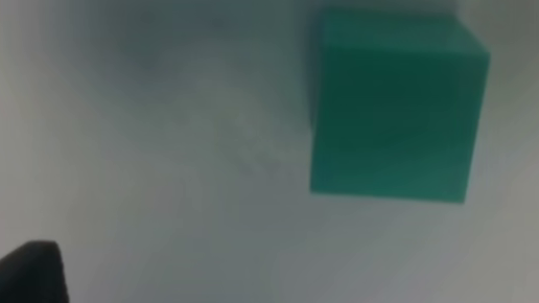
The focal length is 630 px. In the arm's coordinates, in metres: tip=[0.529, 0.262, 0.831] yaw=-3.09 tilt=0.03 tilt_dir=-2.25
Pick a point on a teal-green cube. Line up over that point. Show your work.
Teal-green cube: pixel (402, 80)
Where the gripper would land: (322, 178)
Offset right in the picture ≈ 0.019 m
Offset up in the picture ≈ 0.024 m
Picture right, in the arm's axes = (cos(yaw), sin(yaw)) = (cos(-3.09), sin(-3.09)) = (-0.999, -0.052)
Picture up, in the arm's axes = (-sin(yaw), cos(yaw)) = (0.052, -0.999)
Move = offset right * picture right + offset up * picture up = 0.019 * (-0.999, -0.052) + 0.024 * (0.052, -0.999) = (-0.018, -0.025) m
Goal = tip + move = (0.529, 0.262) + (-0.018, -0.025) = (0.511, 0.237) m
Length of the move = sqrt((-0.018)^2 + (-0.025)^2) = 0.031 m
Lined up already (within 0.02 m)? 0.031 >= 0.02, so no
